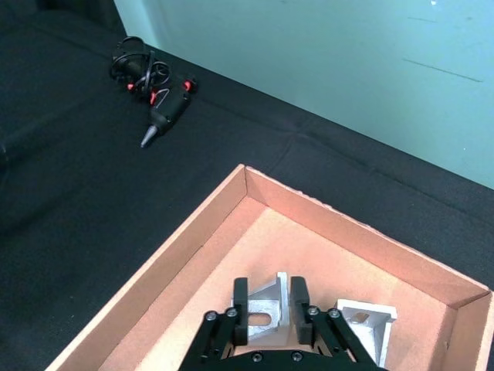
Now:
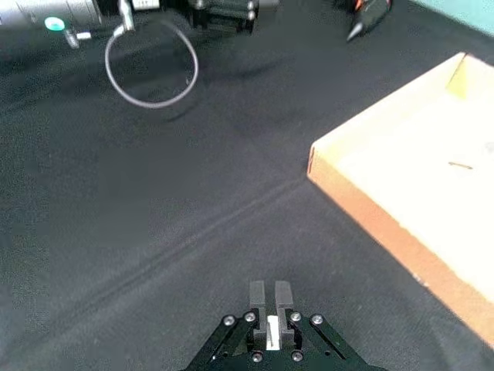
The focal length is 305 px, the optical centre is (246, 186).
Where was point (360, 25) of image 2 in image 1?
[153, 128]
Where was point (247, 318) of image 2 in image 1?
on the gripper
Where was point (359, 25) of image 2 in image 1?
[152, 129]
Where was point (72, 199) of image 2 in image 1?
out of view
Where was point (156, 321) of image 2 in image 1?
out of view
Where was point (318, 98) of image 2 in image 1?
[100, 245]
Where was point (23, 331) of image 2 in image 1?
out of view
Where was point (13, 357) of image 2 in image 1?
out of view
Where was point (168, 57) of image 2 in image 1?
out of view
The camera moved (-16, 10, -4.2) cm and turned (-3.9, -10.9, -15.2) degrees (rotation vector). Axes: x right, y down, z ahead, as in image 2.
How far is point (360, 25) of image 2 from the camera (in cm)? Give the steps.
Match in image 1: (153, 128)
Lens distortion: small
Without the rotation = (153, 128) rotated by (3.9, 10.9, 15.2) degrees = (233, 94)
Disparity in x = 233 − 360 = -127 px
Pixels from centre = 233 − 246 = -13 px
Depth = (focal length × move right − pixels from centre × move ahead) ÷ disparity = (305 × (-16) − (-13) × (-4.2)) ÷ (-127) = (-4880 − 54.6) ÷ (-127) = -4934.6 ÷ (-127) = 38.9 cm
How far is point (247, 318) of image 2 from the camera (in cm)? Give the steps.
Match in image 1: it moves with the camera, so can't triangulate
Depth ≈ 13.5 cm
